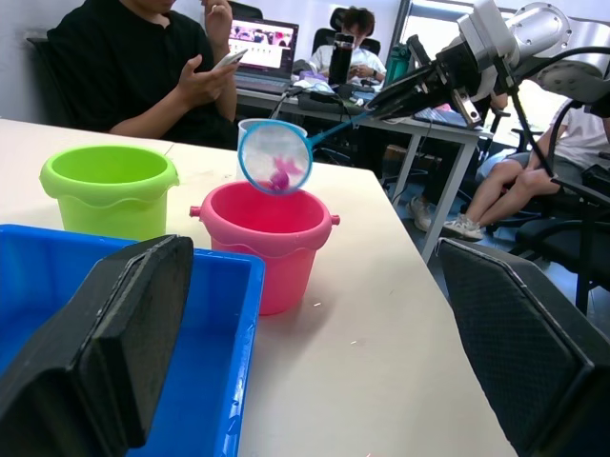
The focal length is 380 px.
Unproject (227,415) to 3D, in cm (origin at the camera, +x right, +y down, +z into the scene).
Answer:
(-3.2, 7.8, 15.3)

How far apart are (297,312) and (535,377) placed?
276mm

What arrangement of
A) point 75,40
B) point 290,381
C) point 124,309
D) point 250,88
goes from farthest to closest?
point 250,88, point 75,40, point 290,381, point 124,309

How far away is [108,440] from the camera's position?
6.0 centimetres

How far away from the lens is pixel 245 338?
0.630 feet

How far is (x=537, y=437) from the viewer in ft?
0.210

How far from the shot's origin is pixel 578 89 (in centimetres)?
36.4

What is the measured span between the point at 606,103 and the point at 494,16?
154mm

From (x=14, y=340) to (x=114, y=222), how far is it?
11.1cm

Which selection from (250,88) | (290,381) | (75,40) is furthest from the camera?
(250,88)

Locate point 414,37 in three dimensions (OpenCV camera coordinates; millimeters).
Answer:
(112, -193, 378)

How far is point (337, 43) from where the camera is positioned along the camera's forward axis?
1.316m

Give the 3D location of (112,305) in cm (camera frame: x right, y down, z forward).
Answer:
(-3.1, 1.3, 6.1)

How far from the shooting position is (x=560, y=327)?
60 mm

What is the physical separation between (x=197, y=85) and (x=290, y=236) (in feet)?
2.456

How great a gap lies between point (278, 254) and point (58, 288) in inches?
6.28

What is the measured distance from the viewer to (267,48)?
4.406ft

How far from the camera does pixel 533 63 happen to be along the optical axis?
1.156ft

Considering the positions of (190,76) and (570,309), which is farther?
(190,76)

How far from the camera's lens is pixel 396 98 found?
0.360 m

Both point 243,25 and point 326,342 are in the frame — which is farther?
point 243,25

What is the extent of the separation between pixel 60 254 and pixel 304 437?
20.3 cm
